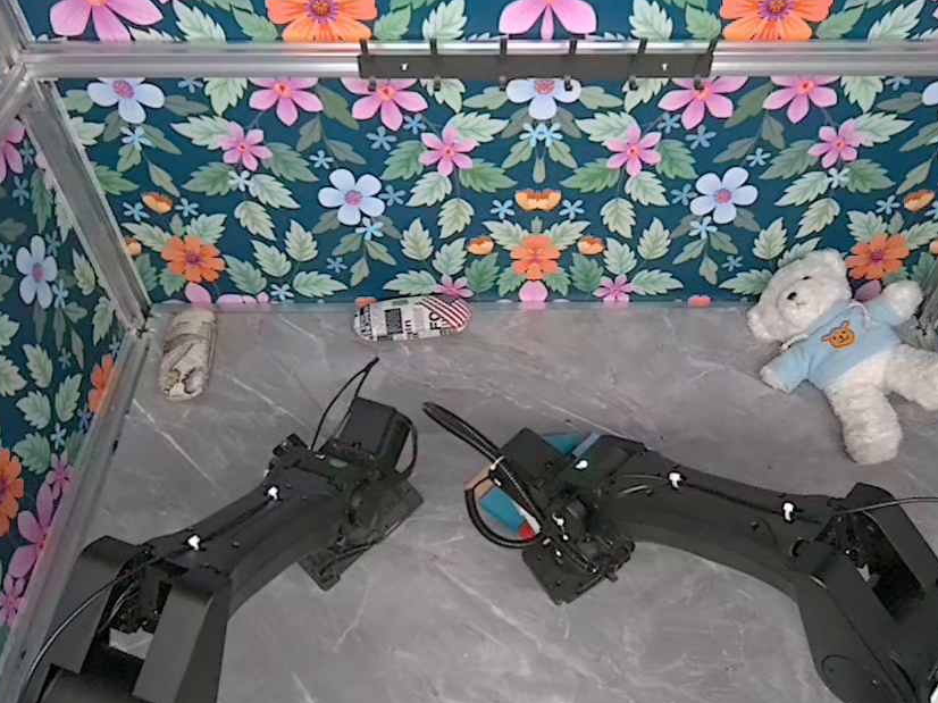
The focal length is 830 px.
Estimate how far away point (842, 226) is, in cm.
115.6
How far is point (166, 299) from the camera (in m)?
1.26
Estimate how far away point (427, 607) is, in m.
0.94
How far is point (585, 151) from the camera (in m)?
1.07
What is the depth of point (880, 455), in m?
1.01
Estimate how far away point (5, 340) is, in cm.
96.7
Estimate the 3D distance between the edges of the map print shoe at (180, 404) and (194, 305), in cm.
16.2
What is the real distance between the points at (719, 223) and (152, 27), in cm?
75.1
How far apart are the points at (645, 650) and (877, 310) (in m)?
0.54
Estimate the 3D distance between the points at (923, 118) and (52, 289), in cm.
111.7
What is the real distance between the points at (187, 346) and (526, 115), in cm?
54.6
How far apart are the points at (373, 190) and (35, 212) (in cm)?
41.6
